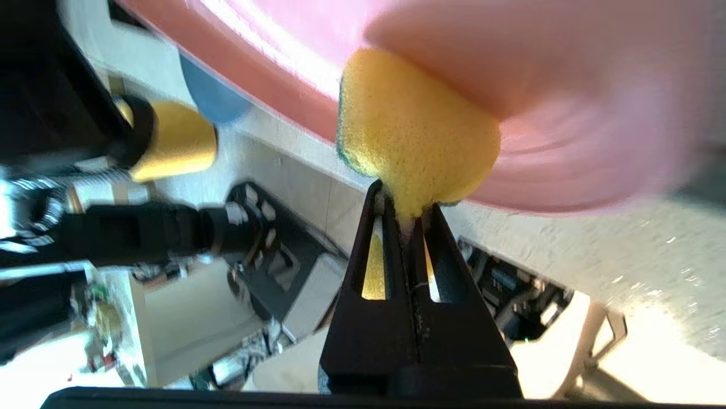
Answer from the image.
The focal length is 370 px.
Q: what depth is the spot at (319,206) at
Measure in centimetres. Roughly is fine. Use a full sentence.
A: In camera coordinates, the spot at (319,206) has a depth of 184cm.
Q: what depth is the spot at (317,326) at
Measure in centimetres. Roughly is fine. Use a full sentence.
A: In camera coordinates, the spot at (317,326) has a depth of 52cm.
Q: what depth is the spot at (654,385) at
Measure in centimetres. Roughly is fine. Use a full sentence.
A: In camera coordinates, the spot at (654,385) has a depth of 109cm.
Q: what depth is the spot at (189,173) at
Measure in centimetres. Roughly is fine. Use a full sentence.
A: In camera coordinates, the spot at (189,173) has a depth of 256cm.
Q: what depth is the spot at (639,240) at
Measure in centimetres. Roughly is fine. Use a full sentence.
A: In camera coordinates, the spot at (639,240) has a depth of 27cm.
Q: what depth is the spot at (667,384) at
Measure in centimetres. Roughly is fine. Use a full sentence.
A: In camera coordinates, the spot at (667,384) has a depth of 107cm.
